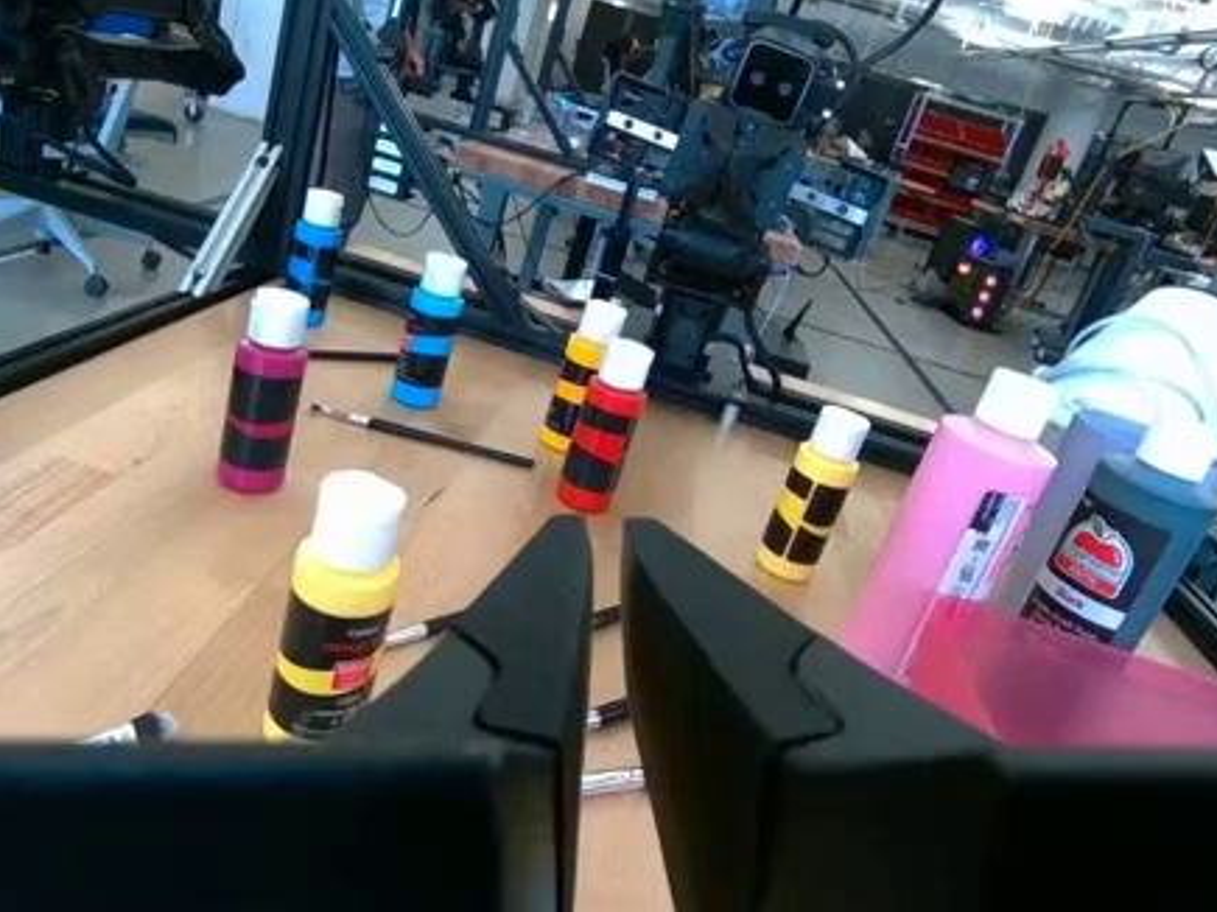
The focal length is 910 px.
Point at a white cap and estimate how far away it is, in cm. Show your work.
Position in the image: (359, 504)
Endpoints: (346, 567), (367, 475)
Span in pixels = √((367 - 346)² + (567 - 475)²) = 94 px
True span ≈ 2.9 cm
Depth = focal length × true span / span in pixels = 910 × 2.9 / 94 = 28.1 cm
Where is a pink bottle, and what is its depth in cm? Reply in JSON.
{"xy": [988, 465], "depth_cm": 37.7}
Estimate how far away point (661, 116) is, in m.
0.589
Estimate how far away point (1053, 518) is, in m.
0.509
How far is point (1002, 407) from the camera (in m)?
0.384
